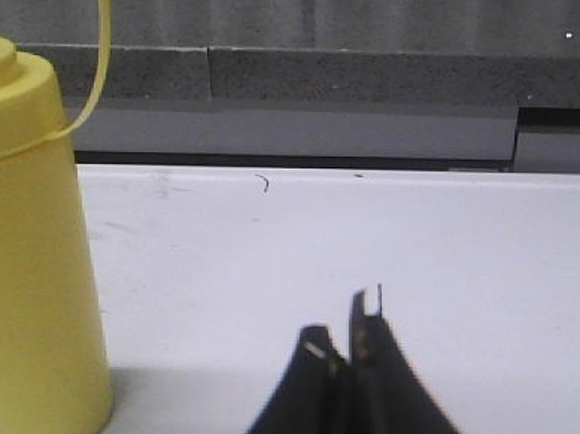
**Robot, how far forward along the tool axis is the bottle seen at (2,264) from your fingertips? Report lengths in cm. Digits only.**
14

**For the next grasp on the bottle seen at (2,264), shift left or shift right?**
left

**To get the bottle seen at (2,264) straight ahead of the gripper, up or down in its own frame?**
down

